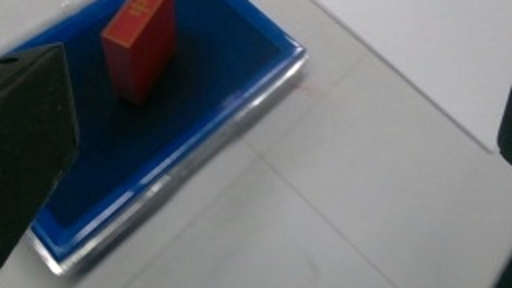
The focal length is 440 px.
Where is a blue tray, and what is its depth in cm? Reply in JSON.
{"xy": [147, 143], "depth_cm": 17.0}
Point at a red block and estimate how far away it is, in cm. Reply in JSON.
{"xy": [139, 35], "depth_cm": 14.4}
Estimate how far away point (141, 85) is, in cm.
16.7
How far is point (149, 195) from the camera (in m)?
0.163
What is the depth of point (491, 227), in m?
0.193
